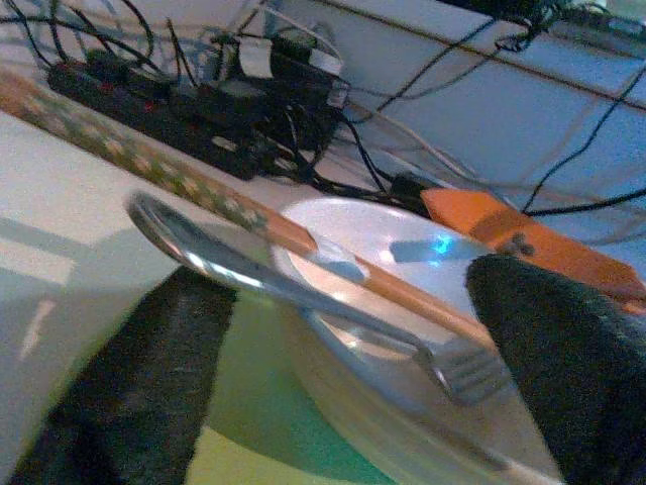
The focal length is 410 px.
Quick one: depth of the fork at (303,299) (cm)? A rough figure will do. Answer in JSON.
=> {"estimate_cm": 10}
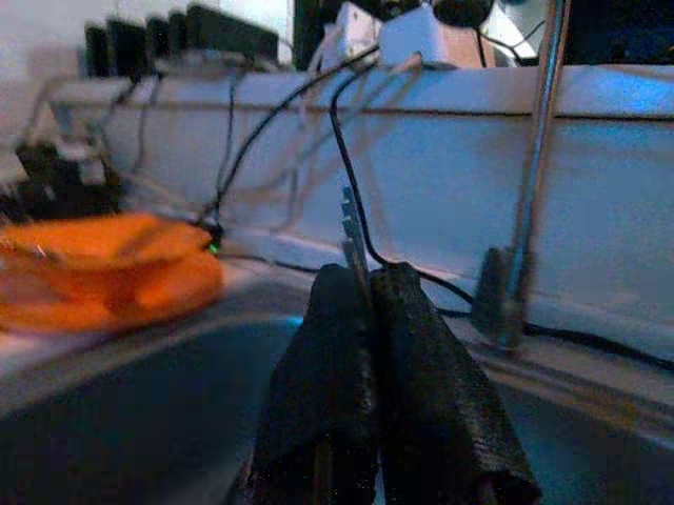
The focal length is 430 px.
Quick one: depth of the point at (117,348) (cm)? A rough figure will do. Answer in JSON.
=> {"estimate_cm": 34}
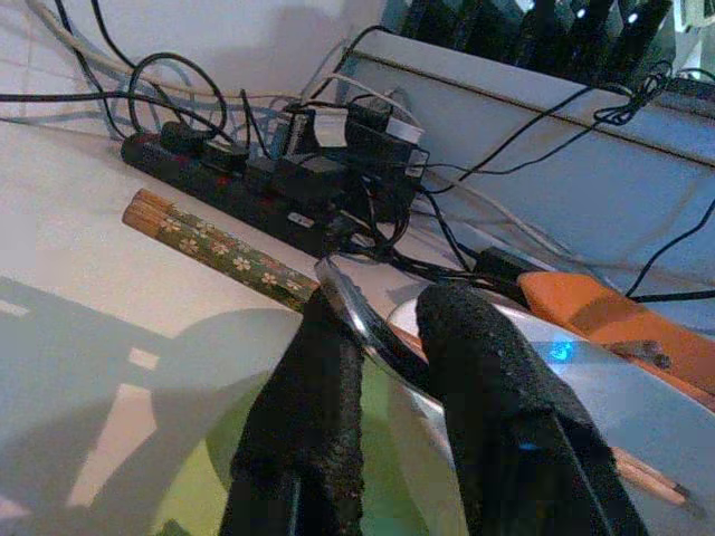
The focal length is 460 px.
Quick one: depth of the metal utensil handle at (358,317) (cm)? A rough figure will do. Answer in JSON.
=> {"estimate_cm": 8}
